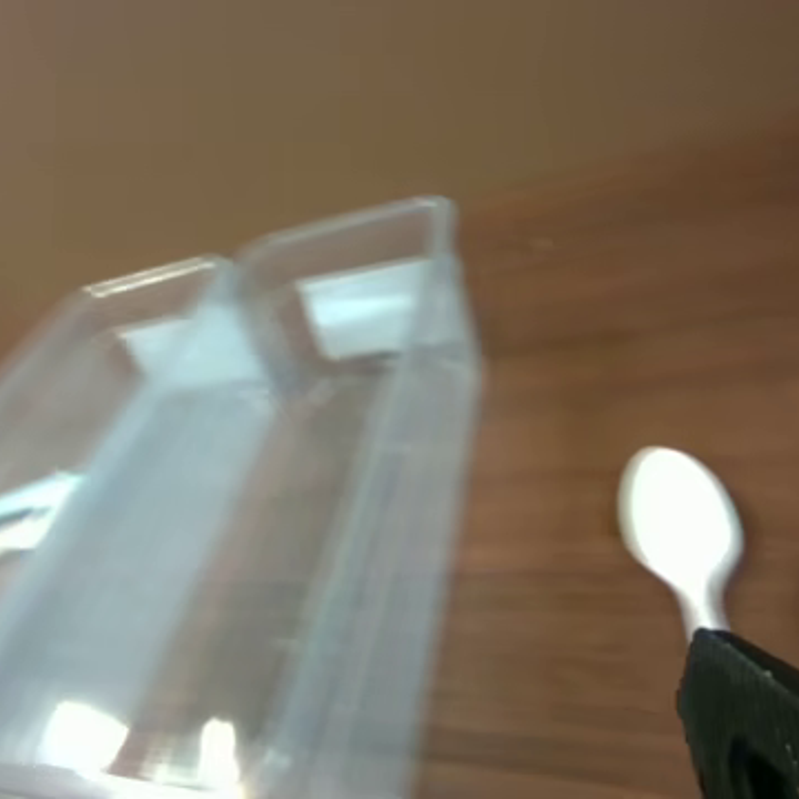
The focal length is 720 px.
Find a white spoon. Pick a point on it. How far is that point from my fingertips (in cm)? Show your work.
Where the fingertips would meet: pixel (331, 661), depth ≈ 9.5 cm
White spoon: pixel (682, 535), depth ≈ 27.4 cm
Ahead = object depth - fingertip depth = 27.4 - 9.5 = 17.9 cm
Right of the fingertips ≈ 13.4 cm
Down from the fingertips ≈ 1.8 cm
Straight-line distance = sqrt(ahead^2 + right^2 + down^2) = sqrt(17.9^2 + 13.4^2 + 1.8^2) = 22.4 cm
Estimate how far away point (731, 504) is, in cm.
28.4
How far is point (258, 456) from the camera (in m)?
0.425
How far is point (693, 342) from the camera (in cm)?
36.4
